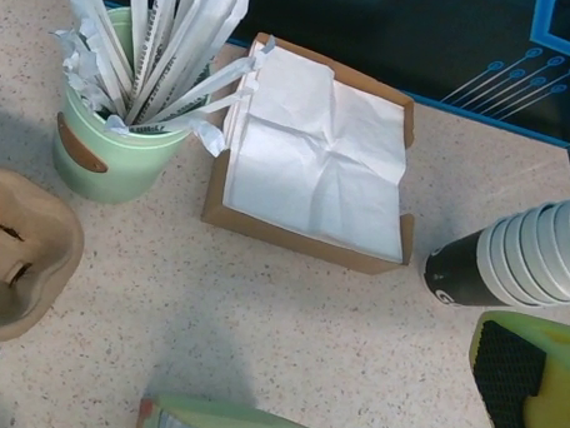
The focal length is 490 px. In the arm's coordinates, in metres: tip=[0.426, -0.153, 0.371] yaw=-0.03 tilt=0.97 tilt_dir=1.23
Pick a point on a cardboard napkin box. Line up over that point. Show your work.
Cardboard napkin box: pixel (316, 163)
Going straight down, the gripper lands at: (56, 365)
Gap right in the picture ~ 0.227 m
Gap up in the picture ~ 0.196 m
Picture right, in the arm's axes = (cos(yaw), sin(yaw)) = (cos(-0.03), sin(-0.03)) = (1.000, -0.030)
Picture up, in the arm's axes = (-sin(yaw), cos(yaw)) = (0.030, 1.000)
Move = gap right * picture right + gap up * picture up = 0.227 * (1.000, -0.030) + 0.196 * (0.030, 1.000) = (0.233, 0.189) m
Goal = tip + move = (0.426, -0.153) + (0.233, 0.189) = (0.659, 0.036) m
Length of the move = sqrt(0.233**2 + 0.189**2) = 0.300 m
Lined up before the move (within 0.02 m)? 0.300 >= 0.02, so no
